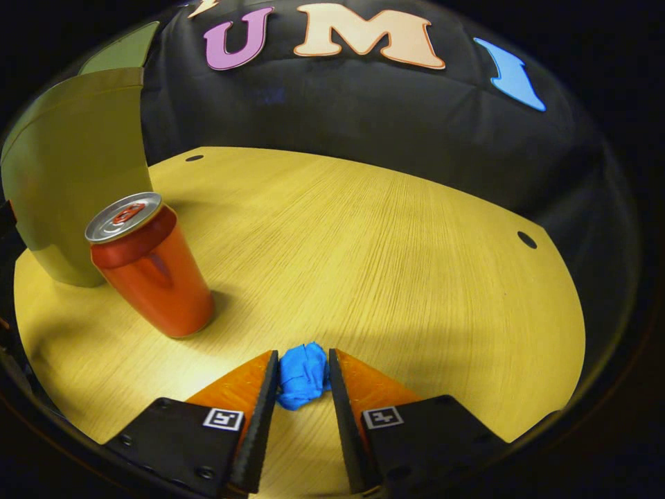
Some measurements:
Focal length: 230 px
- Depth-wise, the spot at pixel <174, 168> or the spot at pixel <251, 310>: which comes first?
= spot at pixel <251, 310>
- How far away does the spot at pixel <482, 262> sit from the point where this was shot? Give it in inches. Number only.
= 10.0
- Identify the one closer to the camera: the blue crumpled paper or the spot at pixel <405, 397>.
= spot at pixel <405, 397>
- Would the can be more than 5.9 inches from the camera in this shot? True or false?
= false
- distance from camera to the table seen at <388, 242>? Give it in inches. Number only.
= 10.4
